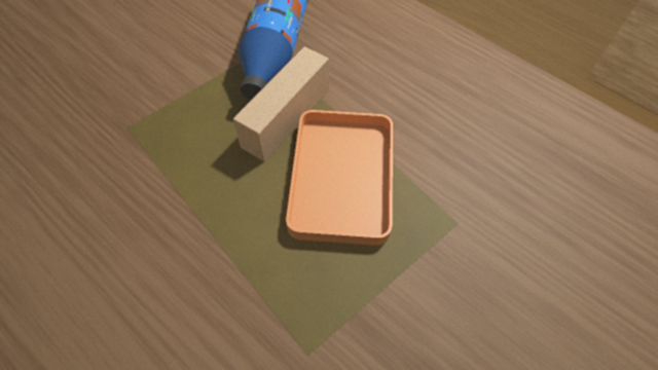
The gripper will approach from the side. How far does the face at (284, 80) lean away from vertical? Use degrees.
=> 90
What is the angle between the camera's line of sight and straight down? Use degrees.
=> 30
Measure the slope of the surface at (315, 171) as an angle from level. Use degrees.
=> 0
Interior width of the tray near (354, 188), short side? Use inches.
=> 4.1
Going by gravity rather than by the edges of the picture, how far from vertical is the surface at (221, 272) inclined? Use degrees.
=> 90
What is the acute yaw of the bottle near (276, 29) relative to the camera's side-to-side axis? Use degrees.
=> 80
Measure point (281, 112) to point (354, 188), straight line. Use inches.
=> 4.6
